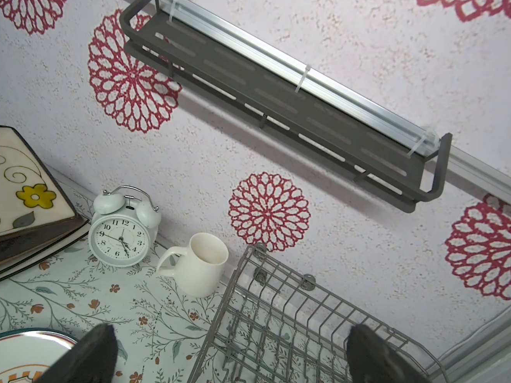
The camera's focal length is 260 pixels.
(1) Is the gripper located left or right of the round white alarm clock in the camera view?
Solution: right
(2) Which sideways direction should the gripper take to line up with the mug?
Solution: left
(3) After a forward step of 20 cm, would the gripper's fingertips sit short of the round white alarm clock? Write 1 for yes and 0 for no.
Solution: 1
